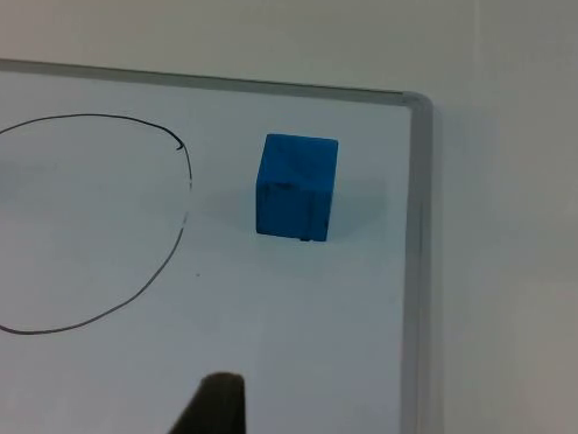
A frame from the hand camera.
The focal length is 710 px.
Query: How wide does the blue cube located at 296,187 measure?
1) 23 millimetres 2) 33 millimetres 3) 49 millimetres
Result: 3)
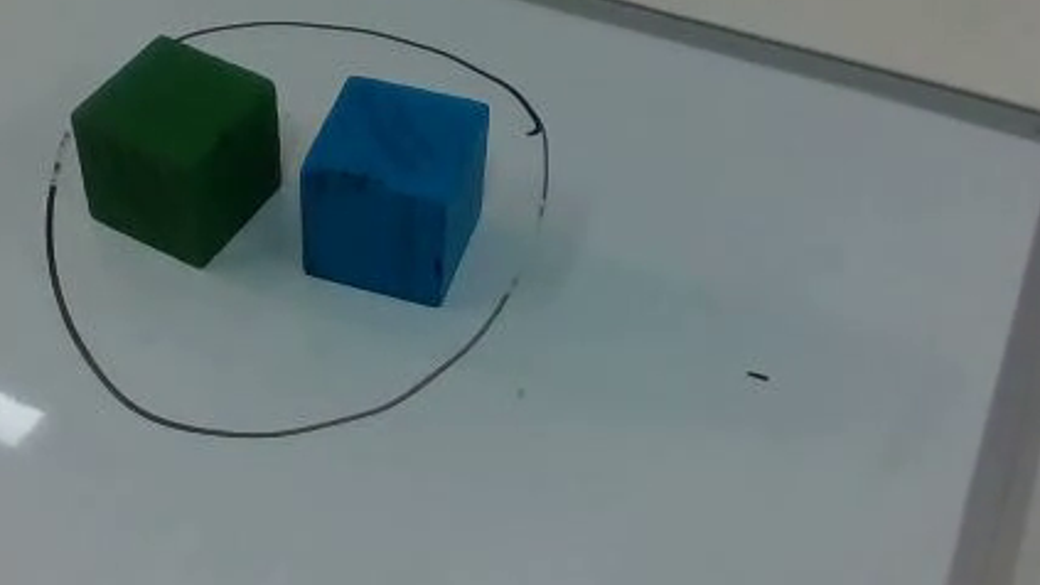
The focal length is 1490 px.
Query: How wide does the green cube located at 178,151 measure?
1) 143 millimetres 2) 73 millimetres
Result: 2)
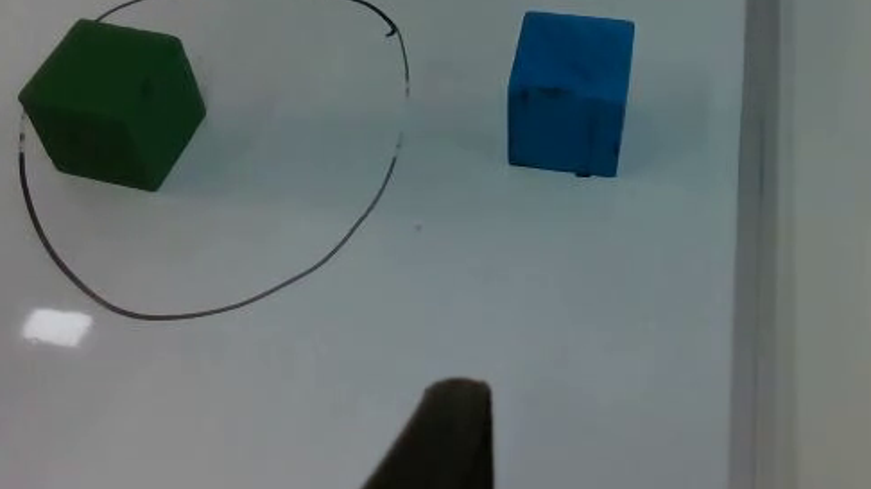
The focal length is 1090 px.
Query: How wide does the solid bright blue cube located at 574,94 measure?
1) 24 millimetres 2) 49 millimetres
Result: 2)
